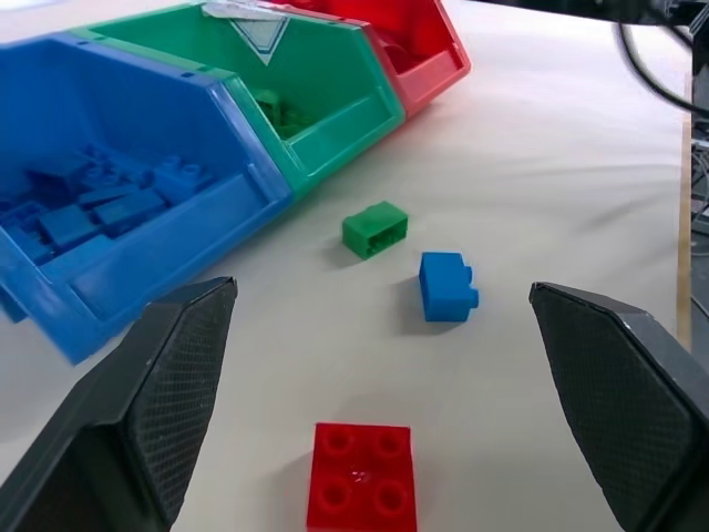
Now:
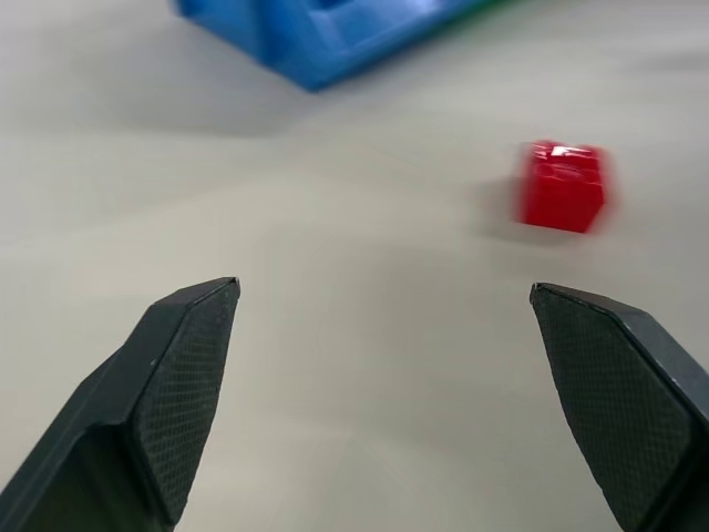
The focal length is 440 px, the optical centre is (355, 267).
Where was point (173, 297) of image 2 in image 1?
on the gripper
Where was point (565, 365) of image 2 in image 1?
on the gripper
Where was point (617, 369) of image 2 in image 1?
on the gripper
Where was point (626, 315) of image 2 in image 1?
on the gripper
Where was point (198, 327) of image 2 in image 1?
on the gripper
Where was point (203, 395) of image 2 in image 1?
on the gripper
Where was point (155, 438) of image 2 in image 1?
on the gripper
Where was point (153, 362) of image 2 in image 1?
on the gripper
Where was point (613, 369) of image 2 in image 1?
on the gripper
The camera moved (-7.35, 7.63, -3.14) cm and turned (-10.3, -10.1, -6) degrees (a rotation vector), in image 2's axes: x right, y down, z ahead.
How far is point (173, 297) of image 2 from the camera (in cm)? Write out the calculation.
In image 1: it moves with the camera, so can't triangulate
Estimated depth ≈ 8.0 cm
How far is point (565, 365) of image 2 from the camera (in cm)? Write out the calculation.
In image 1: it moves with the camera, so can't triangulate
Estimated depth ≈ 8.7 cm
